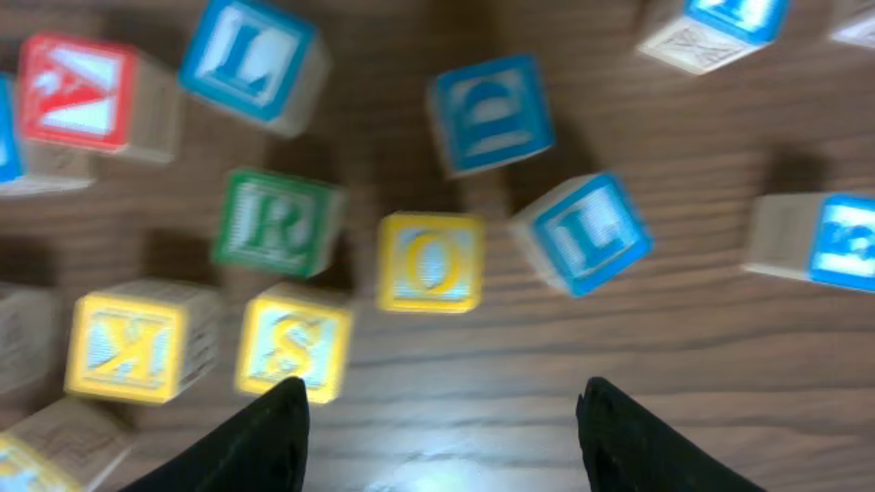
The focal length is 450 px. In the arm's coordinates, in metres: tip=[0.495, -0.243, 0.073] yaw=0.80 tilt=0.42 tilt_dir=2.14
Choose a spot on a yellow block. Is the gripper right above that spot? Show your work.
Yellow block: at (429, 241)
Where the gripper would land: (417, 325)
Offset right in the image ≈ 0.002 m
Offset up in the image ≈ 0.034 m
Image right, in the arm's axes = (cos(yaw), sin(yaw)) = (cos(0.80), sin(0.80)) = (0.697, 0.717)
Image up, in the arm's axes = (-sin(yaw), cos(yaw)) = (-0.717, 0.697)
Move = offset right * image right + offset up * image up = 0.002 * (0.697, 0.717) + 0.034 * (-0.717, 0.697) = (-0.023, 0.025) m
New position = tip + move = (0.495, -0.243) + (-0.023, 0.025) = (0.472, -0.218) m
Length of the move = sqrt((-0.023)^2 + 0.025^2) = 0.034 m
Lined up (within 0.02 m)? 0.034 >= 0.02, so no
